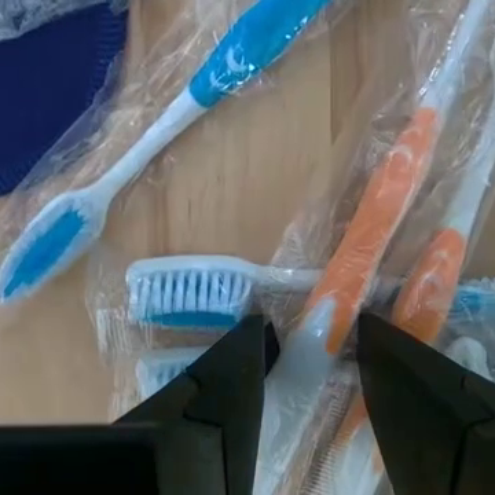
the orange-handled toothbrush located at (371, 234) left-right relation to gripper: right
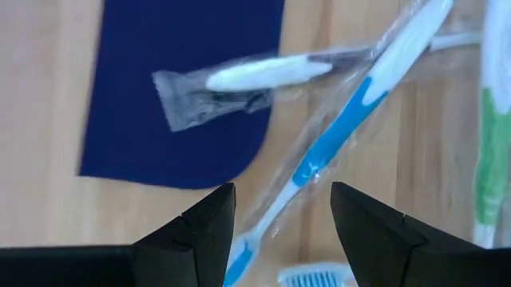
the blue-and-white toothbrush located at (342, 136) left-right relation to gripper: right
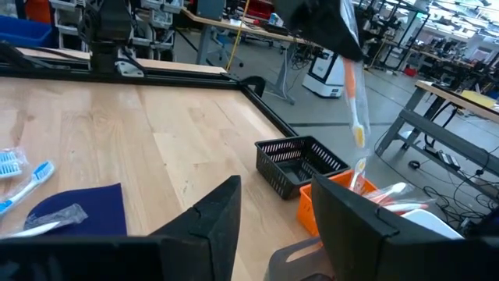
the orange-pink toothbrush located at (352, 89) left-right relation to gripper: right
